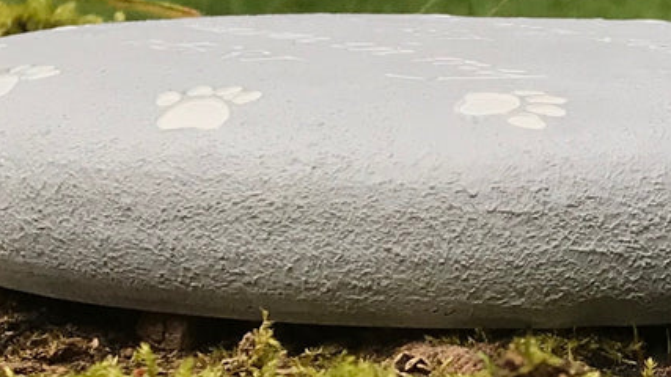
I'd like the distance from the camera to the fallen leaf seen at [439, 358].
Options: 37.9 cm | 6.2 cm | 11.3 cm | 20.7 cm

37.9 cm

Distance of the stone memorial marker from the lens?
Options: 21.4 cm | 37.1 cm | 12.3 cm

37.1 cm

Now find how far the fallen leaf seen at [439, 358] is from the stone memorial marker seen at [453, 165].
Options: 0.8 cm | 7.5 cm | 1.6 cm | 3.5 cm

3.5 cm

